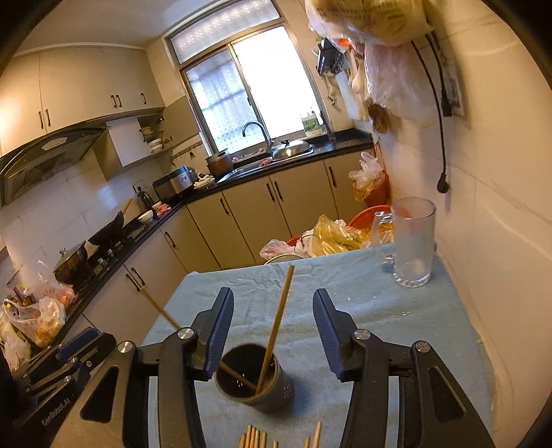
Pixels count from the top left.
Report the depth value at the spot at column 379, row 326. Answer in a sentence.
Answer: The camera sees the spot at column 379, row 326 at a depth of 0.29m.
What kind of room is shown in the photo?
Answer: It is a kitchen with cabinets and a dark countertop.
What distance is the point at column 353, row 138 from the camera at? Answer in a sentence.
Answer: From the viewpoint of this photo, the point at column 353, row 138 is 1.30m away.
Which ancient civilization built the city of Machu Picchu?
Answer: The Inca
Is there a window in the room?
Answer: Yes, there is.
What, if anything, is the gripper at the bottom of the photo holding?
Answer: The gripper isn't holding anything.
Range to the point at column 359, row 159? Answer in a sentence.
Answer: The estimated depth of the point at column 359, row 159 from the camera is 1.15m.
The point at column 219, row 202 farther than the point at column 248, row 283 by? Answer in a sentence.
Answer: Subtracting the depth of the point at column 248, row 283 from that of the point at column 219, row 202 gives 0.99m.
